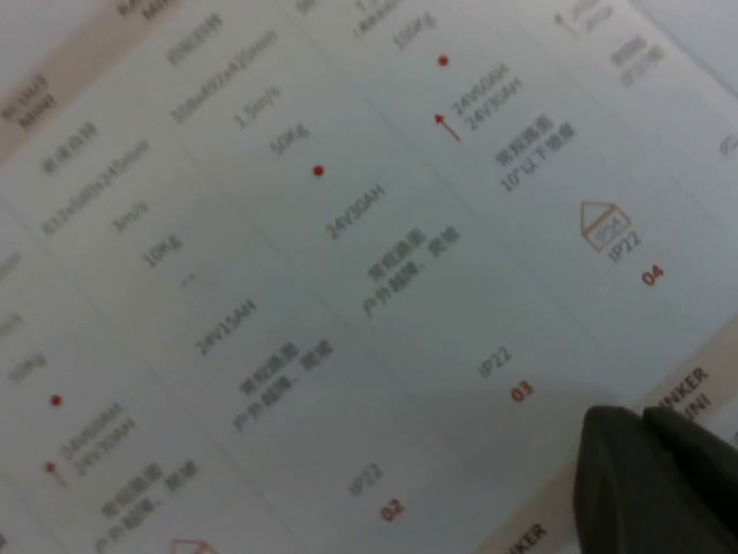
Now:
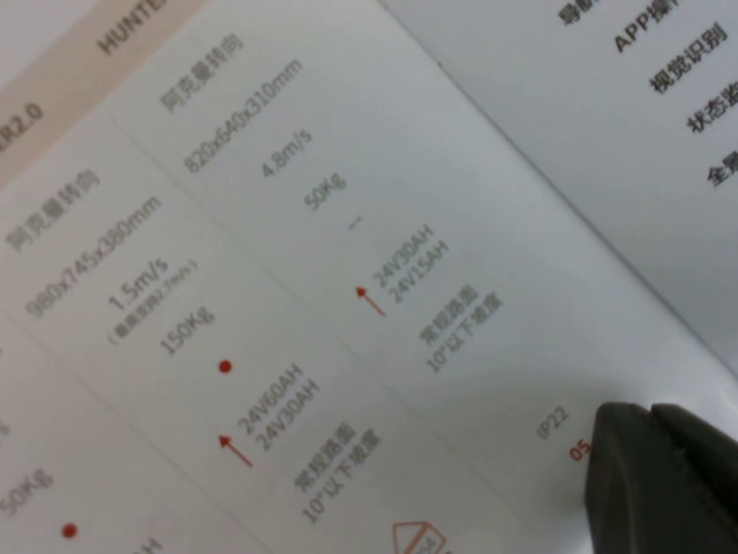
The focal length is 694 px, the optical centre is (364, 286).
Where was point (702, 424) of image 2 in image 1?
on the gripper
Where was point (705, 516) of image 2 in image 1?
on the gripper
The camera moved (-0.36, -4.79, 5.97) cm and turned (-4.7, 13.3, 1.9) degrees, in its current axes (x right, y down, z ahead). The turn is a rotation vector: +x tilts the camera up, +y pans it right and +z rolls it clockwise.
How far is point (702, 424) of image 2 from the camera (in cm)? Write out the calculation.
In image 1: it moves with the camera, so can't triangulate
Depth ≈ 10.5 cm
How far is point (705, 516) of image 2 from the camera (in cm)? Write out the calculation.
In image 1: it moves with the camera, so can't triangulate
Depth ≈ 7.8 cm
